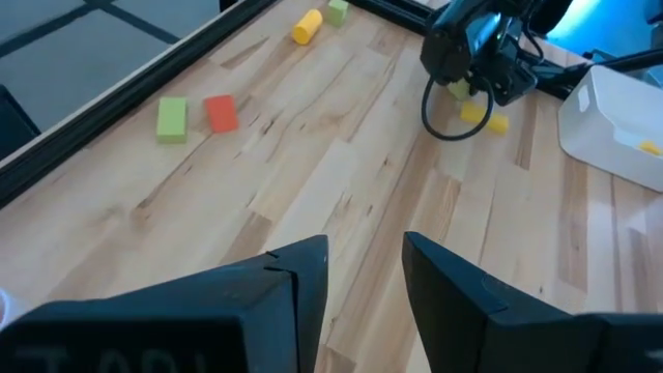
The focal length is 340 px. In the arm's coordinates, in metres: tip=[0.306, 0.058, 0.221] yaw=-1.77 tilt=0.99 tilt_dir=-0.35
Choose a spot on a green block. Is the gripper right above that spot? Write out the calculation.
Green block: pixel (171, 122)
Where the gripper would land: (290, 362)
Offset right in the picture ≈ -0.160 m
Offset up in the picture ≈ 0.240 m
Picture right, in the arm's axes = (cos(yaw), sin(yaw)) = (cos(-1.77), sin(-1.77)) = (-0.198, -0.980)
Picture up, in the arm's axes = (-sin(yaw), cos(yaw)) = (0.980, -0.198)
Move = offset right × picture right + offset up × picture up = -0.160 × (-0.198, -0.980) + 0.240 × (0.980, -0.198) = (0.267, 0.109) m
Goal = tip + move = (0.306, 0.058) + (0.267, 0.109) = (0.573, 0.167) m
Length of the move = √(0.267² + 0.109²) = 0.288 m
Lined up (within 0.02 m)? 0.288 ≥ 0.02, so no
